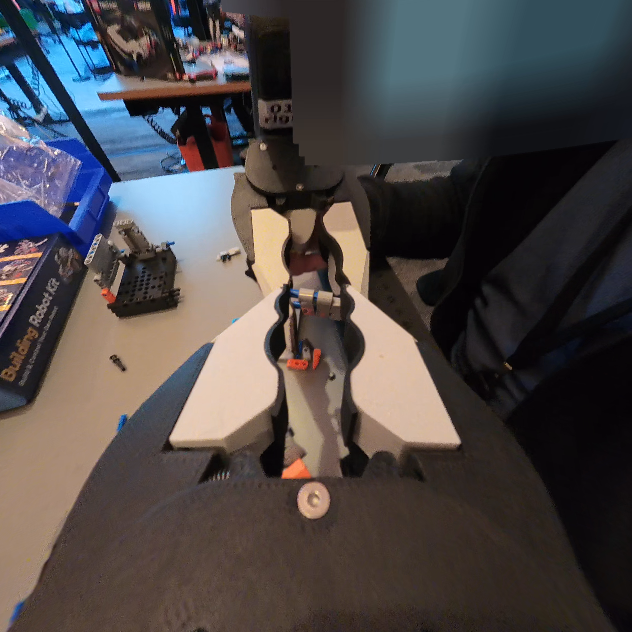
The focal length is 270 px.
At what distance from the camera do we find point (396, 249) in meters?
0.362

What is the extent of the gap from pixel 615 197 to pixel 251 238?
0.252 m

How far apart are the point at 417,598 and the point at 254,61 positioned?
0.203 metres

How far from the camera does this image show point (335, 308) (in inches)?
5.81

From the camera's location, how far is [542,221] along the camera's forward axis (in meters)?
0.228

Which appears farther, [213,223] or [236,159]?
[236,159]

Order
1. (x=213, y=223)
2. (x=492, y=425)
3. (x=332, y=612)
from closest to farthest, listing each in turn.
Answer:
(x=332, y=612), (x=492, y=425), (x=213, y=223)

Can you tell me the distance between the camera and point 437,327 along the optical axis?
0.319 meters

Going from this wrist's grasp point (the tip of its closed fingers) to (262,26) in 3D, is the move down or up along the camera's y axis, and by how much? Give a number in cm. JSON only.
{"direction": "up", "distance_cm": 11.2}

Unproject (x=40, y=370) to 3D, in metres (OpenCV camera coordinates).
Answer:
(-0.305, 0.060, 0.294)

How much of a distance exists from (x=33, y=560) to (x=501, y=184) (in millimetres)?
495

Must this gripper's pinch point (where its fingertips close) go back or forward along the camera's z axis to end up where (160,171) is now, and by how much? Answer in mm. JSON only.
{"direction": "forward", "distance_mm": 1986}

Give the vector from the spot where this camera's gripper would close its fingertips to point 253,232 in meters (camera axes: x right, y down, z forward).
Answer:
(-0.042, -0.040, 0.027)

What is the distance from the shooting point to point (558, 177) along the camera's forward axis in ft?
0.719

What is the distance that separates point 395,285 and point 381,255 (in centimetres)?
5.6

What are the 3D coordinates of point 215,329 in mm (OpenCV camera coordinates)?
(-124, 17, 328)

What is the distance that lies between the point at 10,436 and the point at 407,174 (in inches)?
92.06

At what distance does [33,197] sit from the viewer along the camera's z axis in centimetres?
40.9

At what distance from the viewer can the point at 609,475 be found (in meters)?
0.172

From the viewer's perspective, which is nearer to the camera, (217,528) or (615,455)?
(217,528)

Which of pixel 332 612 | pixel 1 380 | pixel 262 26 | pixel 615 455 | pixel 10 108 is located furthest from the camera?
pixel 10 108

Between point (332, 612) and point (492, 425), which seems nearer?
point (332, 612)

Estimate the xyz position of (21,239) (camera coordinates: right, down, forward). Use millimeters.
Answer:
(-402, -105, 362)

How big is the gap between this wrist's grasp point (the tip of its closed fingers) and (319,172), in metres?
0.097

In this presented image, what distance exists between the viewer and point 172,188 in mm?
544

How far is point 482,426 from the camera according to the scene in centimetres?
6.6

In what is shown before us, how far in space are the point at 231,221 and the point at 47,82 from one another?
4.103ft
